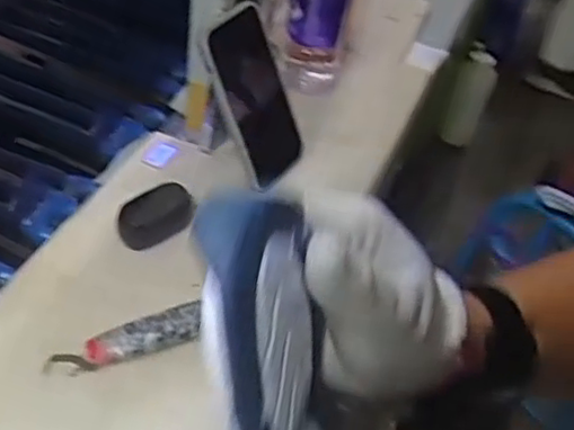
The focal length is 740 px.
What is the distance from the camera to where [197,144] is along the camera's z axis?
72.7 cm

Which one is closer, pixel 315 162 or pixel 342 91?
pixel 315 162

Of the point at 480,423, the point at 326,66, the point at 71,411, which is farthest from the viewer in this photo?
the point at 326,66

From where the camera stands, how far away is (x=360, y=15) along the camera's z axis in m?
0.887

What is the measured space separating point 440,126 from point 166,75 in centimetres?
110.4

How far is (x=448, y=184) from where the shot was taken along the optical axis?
6.564 ft

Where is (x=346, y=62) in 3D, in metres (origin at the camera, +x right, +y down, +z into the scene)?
(0.066, -0.172, 0.837)

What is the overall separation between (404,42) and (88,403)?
0.613 metres

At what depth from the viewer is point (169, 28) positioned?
0.919 metres

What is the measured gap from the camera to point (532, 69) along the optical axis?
2.115 meters

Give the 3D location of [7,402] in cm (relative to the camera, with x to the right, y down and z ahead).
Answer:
(-19.6, 13.2, 51.1)

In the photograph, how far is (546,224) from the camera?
3.752 feet

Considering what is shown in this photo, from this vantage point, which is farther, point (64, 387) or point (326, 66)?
point (326, 66)

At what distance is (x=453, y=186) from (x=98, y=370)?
1.590 meters

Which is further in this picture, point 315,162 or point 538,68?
point 538,68

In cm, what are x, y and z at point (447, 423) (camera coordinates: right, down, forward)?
(8.7, 11.4, 42.4)

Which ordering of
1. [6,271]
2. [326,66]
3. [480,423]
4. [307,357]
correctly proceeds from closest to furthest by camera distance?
[307,357] → [480,423] → [6,271] → [326,66]

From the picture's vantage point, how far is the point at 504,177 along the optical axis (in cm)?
204.8

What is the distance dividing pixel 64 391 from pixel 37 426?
31 mm

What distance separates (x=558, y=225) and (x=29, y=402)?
2.699 ft

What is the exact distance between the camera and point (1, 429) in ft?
1.632

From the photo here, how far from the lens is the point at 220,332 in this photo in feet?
0.834
